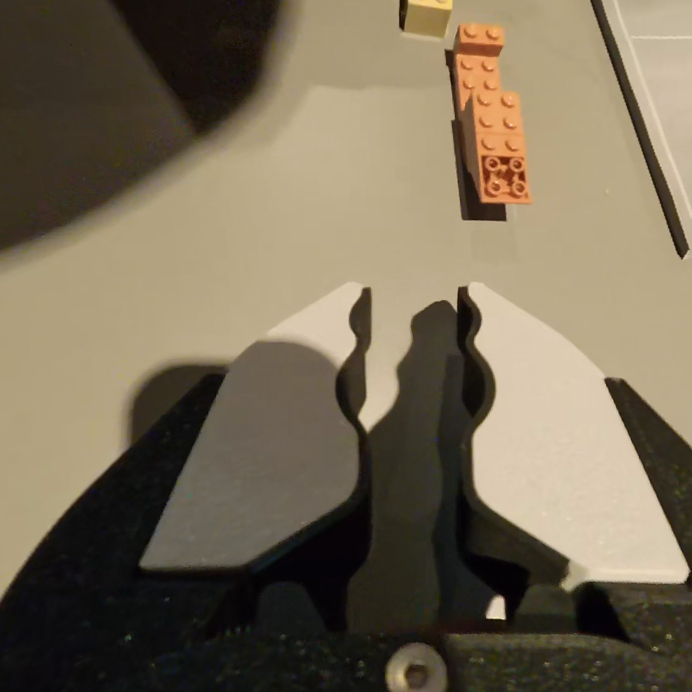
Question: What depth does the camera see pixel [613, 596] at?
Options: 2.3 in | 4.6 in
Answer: 2.3 in

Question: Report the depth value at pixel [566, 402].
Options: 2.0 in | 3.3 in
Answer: 3.3 in

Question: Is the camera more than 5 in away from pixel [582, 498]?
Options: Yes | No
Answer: No

